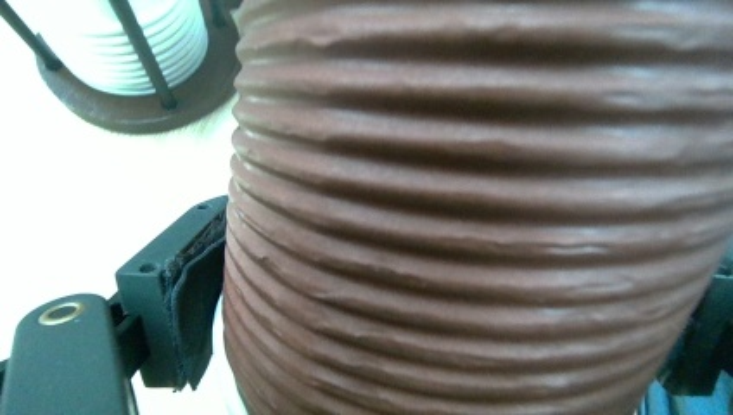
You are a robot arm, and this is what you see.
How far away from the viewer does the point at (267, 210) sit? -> about 57 millimeters
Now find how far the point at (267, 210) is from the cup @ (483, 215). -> about 32 millimeters
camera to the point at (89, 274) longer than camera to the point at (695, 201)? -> yes
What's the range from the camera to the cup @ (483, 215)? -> about 46 millimeters
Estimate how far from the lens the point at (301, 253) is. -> about 54 millimeters
